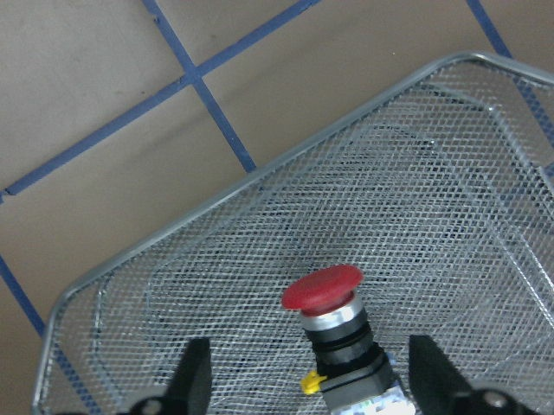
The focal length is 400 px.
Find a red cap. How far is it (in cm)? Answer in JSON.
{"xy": [322, 291], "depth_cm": 24.1}
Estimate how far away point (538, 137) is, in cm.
34.6
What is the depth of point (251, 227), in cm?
34.6
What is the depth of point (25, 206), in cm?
36.0
